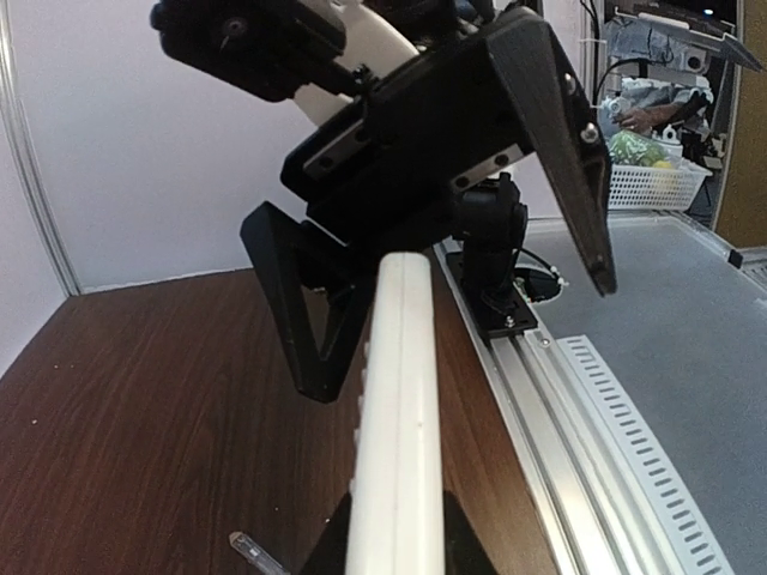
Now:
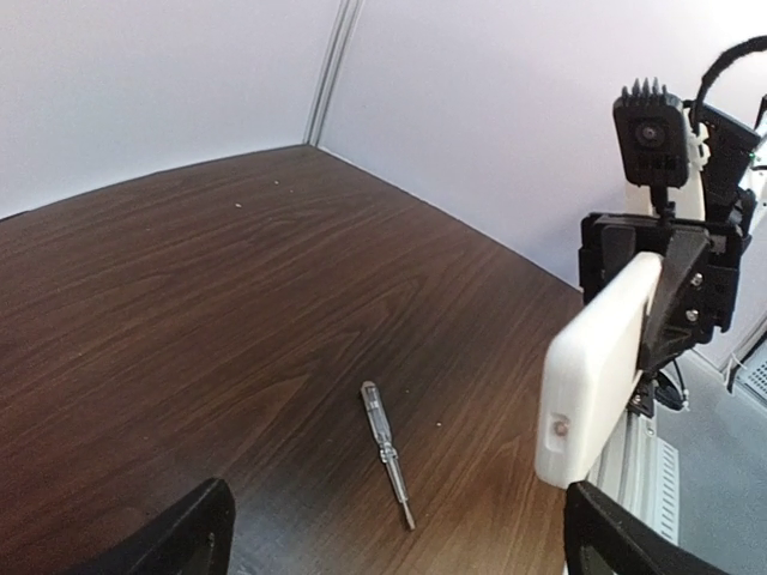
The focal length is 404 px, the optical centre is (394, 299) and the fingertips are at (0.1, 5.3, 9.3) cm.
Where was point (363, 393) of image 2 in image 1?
[236, 548]
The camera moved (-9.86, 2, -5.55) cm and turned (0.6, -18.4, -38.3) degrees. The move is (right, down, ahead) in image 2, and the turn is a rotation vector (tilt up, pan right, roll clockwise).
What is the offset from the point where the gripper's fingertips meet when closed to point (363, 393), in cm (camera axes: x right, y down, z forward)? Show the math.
In image 1: (236, 548)
Lens distortion: too large to triangulate
Depth by eye ≈ 33.3 cm
Right of the camera ≈ -2.6 cm
Down from the camera ≈ 7.9 cm
Offset = (right, down, depth) − fingertips = (-2.6, 7.9, 33.3) − (0.1, 5.3, 9.3) = (-2.7, 2.6, 24.0) cm
Between the fingers? no
